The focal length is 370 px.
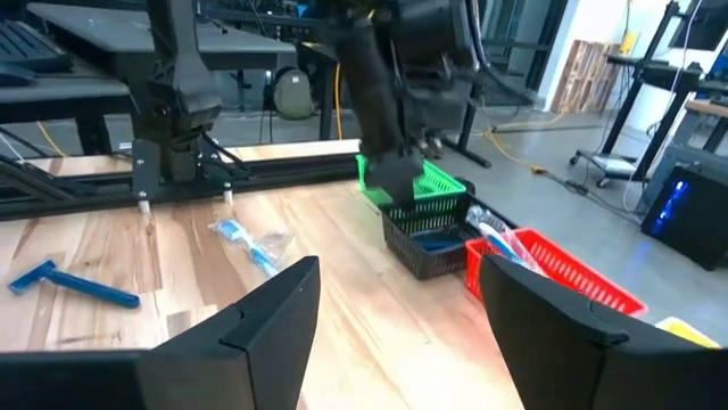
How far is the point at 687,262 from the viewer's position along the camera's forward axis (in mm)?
2259

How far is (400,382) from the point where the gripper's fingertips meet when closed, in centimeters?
24.6

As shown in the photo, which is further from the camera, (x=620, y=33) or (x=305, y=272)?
(x=620, y=33)

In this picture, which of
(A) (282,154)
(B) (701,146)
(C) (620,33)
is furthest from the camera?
(C) (620,33)

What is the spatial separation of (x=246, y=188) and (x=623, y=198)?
10.931 ft

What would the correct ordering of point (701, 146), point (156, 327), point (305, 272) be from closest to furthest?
1. point (305, 272)
2. point (156, 327)
3. point (701, 146)

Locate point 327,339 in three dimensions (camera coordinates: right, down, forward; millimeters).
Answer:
(-42, 127, 345)

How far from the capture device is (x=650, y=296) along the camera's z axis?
1908mm

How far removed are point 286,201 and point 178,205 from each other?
150 millimetres

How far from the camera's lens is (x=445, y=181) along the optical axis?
57.6 centimetres

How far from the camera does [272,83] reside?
3649 mm

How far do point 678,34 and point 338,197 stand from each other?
3465 mm

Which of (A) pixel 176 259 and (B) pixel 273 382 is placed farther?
(A) pixel 176 259

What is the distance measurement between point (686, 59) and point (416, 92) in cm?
346.0

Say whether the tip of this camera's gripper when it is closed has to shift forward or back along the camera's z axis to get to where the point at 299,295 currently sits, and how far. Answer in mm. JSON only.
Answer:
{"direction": "back", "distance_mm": 26}

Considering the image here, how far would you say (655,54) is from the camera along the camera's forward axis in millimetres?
2950

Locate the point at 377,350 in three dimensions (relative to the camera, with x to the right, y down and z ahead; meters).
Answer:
(0.005, 0.136, 0.342)

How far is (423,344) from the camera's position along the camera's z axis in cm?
35.4

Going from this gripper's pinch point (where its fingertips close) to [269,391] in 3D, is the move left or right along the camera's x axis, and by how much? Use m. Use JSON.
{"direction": "left", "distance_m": 0.029}

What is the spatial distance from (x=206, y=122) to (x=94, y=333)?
285mm

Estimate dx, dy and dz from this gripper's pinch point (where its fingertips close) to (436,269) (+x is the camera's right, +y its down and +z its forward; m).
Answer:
(0.065, 0.057, 0.322)

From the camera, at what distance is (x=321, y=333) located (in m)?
0.351

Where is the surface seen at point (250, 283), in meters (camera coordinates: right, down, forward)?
(-0.131, 0.085, 0.397)

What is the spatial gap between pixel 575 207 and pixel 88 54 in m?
2.921

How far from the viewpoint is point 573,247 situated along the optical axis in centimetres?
223.9

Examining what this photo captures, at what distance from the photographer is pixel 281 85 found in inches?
138.38

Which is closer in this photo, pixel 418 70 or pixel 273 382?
pixel 273 382
